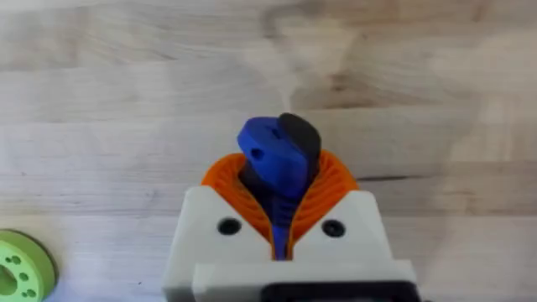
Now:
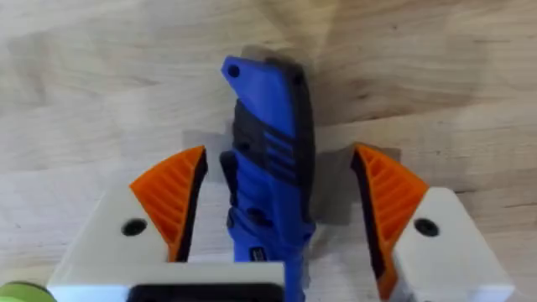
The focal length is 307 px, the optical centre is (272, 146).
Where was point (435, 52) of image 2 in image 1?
[394, 60]
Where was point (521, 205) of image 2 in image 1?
[454, 192]
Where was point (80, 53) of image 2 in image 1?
[115, 27]
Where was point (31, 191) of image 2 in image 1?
[43, 142]
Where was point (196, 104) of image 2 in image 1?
[204, 80]
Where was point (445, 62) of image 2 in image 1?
[401, 68]
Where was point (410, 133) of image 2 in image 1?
[372, 123]
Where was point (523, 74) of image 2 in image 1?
[458, 84]
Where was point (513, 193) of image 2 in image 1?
[448, 181]
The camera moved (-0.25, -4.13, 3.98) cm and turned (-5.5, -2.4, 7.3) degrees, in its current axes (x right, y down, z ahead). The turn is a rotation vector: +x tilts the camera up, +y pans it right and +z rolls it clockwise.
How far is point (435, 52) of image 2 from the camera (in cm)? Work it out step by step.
In image 1: (394, 60)
Lens distortion: small
Corrected for the turn = (394, 60) rotated by (5.5, 2.4, -7.3) degrees = (399, 9)
Disparity in y = 9 - 52 = -43 px
Pixels from centre = 9 - 146 = -137 px
Depth = (focal length * move down - pixels from centre * move ahead) / disparity = (307 * (-4.13) - (-137) * 3.98) / (-43) = (-1267.91 - (-545.26)) / (-43) = -722.65 / (-43) = 16.8 cm
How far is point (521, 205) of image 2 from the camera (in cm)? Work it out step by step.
In image 1: (454, 192)
Lens distortion: small
Corrected for the turn = (454, 192) rotated by (5.5, 2.4, -7.3) degrees = (473, 138)
Disparity in y = 138 - 205 = -67 px
Pixels from centre = 138 - 146 = -8 px
Depth = (focal length * move down - pixels from centre * move ahead) / disparity = (307 * (-4.13) - (-8) * 3.98) / (-67) = (-1267.91 - (-31.84)) / (-67) = -1236.07 / (-67) = 18.4 cm
